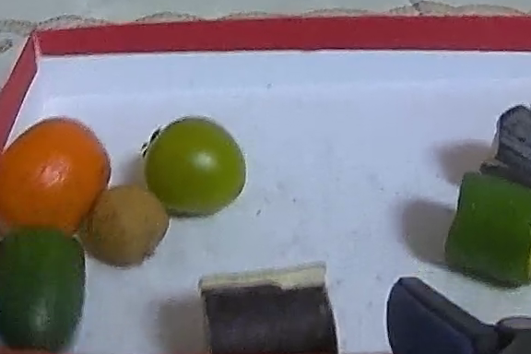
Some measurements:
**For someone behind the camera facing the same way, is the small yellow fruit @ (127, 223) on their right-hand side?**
no

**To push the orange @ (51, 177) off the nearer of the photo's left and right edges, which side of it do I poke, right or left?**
right

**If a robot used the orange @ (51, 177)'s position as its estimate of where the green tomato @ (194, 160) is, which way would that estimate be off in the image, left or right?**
left

